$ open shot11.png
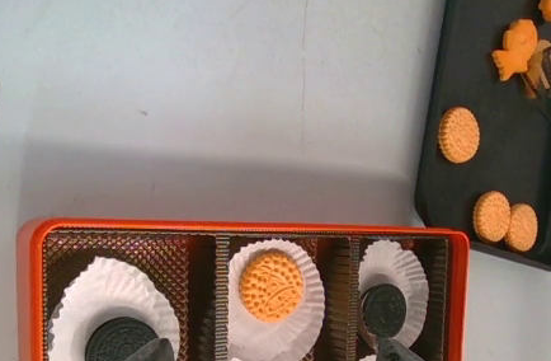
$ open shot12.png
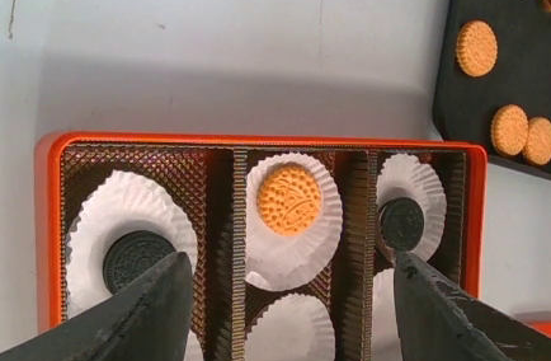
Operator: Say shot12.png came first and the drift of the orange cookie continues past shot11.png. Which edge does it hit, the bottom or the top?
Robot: The bottom.
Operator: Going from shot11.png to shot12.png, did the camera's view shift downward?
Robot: Yes.
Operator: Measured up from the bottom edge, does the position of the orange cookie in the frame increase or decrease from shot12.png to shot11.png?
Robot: Decrease.
